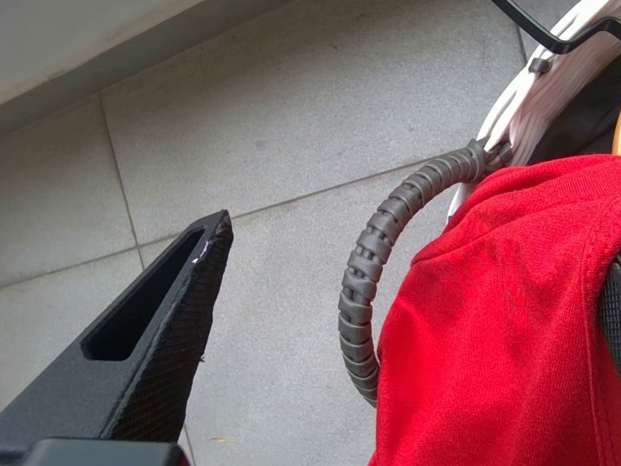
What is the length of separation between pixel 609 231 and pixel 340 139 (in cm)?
50.6

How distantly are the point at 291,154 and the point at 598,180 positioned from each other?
52.0cm

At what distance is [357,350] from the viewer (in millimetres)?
174

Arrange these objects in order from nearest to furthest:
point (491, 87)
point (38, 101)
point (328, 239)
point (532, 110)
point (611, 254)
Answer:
point (611, 254)
point (532, 110)
point (491, 87)
point (328, 239)
point (38, 101)

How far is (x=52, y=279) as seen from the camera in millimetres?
850

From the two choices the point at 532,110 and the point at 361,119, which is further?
the point at 361,119

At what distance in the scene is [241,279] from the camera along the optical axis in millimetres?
678

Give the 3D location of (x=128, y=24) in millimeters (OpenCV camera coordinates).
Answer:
(-213, -244, 581)

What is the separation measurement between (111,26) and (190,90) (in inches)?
5.08

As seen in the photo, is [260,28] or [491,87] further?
[260,28]

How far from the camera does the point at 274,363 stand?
0.666 m

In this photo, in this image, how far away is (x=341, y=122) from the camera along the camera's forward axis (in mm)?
589

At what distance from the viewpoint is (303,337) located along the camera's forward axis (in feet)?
2.102

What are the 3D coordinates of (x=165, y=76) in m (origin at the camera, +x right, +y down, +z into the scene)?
(-0.204, -0.222, 0.696)

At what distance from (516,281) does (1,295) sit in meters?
1.012

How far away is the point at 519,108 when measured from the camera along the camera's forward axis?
200mm

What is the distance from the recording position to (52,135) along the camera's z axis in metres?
0.803

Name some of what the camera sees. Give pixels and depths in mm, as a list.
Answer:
- grey ribbed handle (371,271): 170 mm
